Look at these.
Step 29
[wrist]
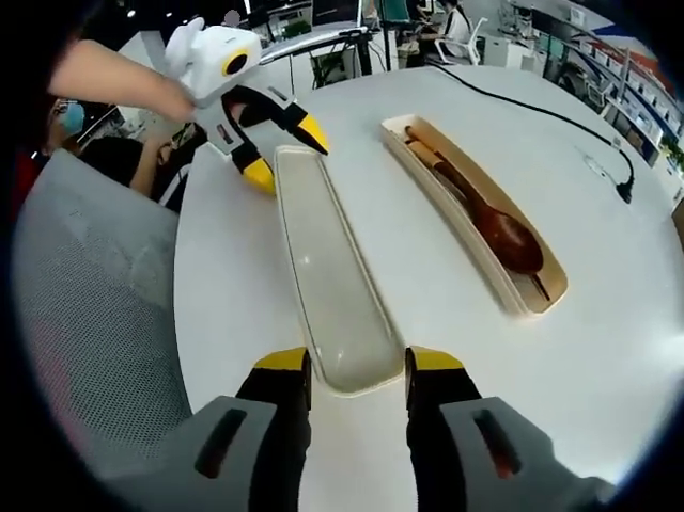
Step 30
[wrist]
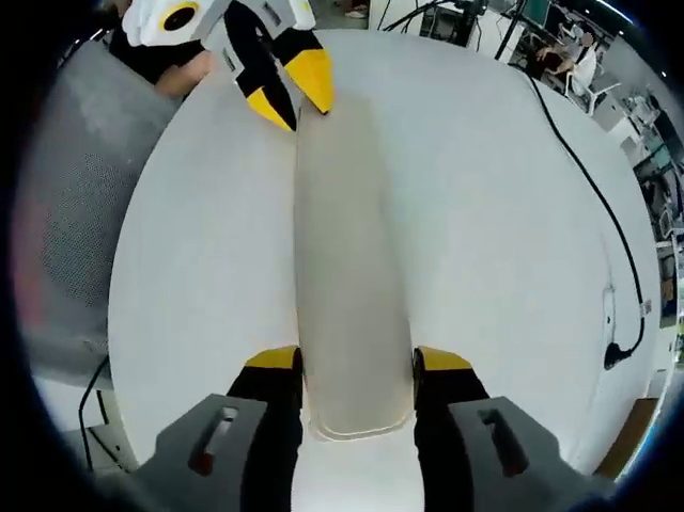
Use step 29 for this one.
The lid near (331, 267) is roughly 5.1 centimetres across.
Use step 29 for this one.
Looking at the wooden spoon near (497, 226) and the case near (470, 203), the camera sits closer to the wooden spoon.
